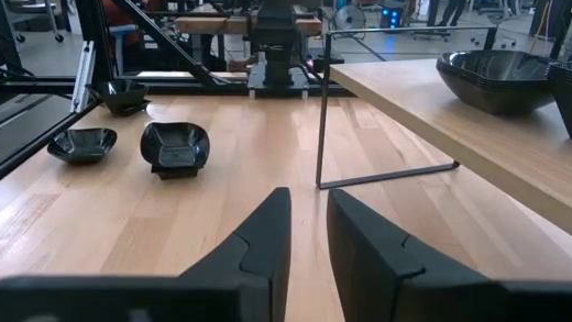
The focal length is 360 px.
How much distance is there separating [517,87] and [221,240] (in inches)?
11.59

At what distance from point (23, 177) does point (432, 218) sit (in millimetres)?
534

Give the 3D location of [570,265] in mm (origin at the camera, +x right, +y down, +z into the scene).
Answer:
(276, 101, 357)

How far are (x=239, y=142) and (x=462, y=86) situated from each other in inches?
15.39

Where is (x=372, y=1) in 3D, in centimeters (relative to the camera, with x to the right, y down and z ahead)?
(95.4, -176.3, 392.9)

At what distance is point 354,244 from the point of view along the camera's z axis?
3.26 inches

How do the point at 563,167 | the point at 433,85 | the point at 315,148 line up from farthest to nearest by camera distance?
the point at 315,148 > the point at 433,85 > the point at 563,167

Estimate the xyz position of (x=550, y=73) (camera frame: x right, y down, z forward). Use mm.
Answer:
(167, -56, 228)

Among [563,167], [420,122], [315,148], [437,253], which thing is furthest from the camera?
[315,148]

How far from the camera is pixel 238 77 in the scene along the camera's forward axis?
852mm

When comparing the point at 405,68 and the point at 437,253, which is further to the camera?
the point at 405,68

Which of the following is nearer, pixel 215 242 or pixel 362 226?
pixel 362 226

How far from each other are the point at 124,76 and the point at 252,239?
34.86 inches

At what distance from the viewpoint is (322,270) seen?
0.343 metres

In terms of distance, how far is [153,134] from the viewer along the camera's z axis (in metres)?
0.488

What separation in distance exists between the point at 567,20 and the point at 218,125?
3.226 m

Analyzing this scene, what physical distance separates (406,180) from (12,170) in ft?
1.847

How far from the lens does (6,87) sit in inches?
33.68

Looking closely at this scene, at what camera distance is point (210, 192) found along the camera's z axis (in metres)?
0.460

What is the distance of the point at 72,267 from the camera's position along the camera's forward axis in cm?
33.5

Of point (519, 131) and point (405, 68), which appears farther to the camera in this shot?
point (405, 68)

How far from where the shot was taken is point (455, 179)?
498mm

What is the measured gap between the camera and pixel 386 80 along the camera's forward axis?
345 mm
